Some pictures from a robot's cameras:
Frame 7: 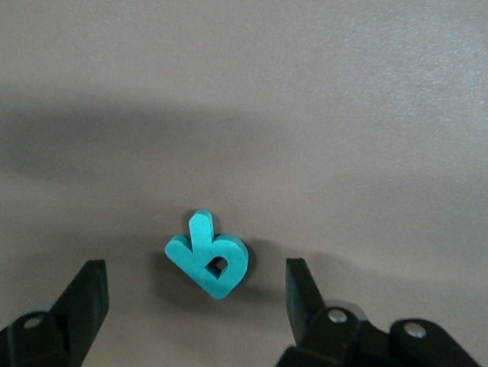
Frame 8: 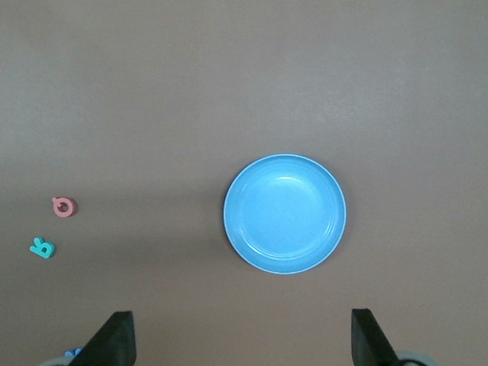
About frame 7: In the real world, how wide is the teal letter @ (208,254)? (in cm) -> The estimated width of the teal letter @ (208,254) is 3.0 centimeters.
